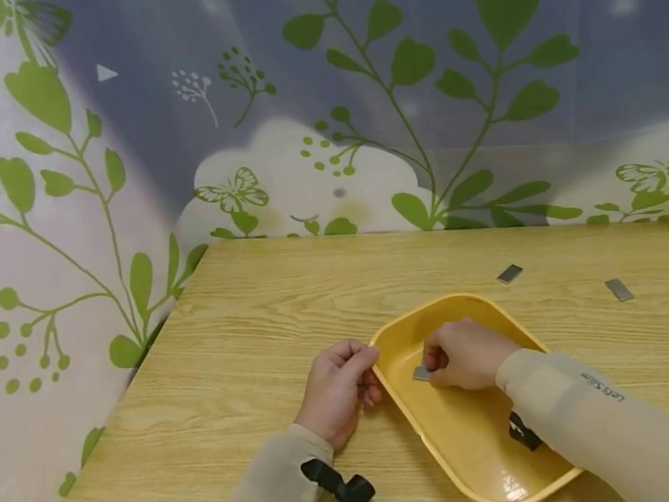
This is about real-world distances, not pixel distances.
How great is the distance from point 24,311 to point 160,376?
21.0cm

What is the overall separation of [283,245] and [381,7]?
0.443 meters

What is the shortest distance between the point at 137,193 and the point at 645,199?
2.243 feet

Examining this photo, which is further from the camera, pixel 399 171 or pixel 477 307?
pixel 399 171

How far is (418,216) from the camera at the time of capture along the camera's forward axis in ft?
2.479

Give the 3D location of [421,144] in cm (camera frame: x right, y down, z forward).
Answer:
(11.3, -15.3, 62.3)

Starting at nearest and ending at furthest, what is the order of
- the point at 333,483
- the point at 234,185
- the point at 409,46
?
the point at 333,483
the point at 409,46
the point at 234,185

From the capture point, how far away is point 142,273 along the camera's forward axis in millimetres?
700

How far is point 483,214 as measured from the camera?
2.372 ft

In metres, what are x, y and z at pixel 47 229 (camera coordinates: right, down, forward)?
(-0.298, -0.026, 0.554)

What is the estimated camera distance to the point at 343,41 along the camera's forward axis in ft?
1.746

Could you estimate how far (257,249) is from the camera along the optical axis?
83.2cm

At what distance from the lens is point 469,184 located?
673 mm

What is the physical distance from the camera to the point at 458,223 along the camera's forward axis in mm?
752

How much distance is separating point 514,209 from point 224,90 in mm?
439

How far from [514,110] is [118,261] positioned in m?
0.533

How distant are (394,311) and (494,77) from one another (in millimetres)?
348

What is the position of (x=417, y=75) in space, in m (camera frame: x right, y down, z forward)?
(0.094, -0.220, 0.541)

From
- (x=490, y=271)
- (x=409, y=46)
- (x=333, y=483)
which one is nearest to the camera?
(x=333, y=483)

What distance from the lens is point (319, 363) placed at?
534 millimetres

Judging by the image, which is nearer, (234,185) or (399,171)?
(399,171)

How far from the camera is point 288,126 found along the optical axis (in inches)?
25.75

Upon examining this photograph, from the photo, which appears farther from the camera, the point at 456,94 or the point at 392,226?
the point at 392,226
